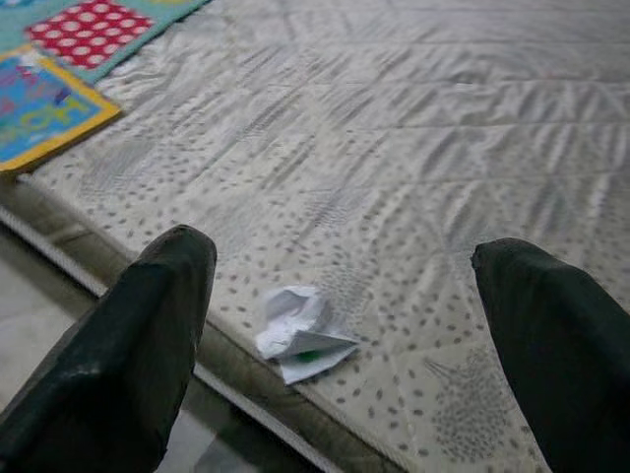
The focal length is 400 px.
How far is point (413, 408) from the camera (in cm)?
37.1
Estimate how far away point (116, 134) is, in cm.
51.7
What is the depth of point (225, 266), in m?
0.429
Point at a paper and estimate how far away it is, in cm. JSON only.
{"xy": [302, 335], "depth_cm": 36.1}
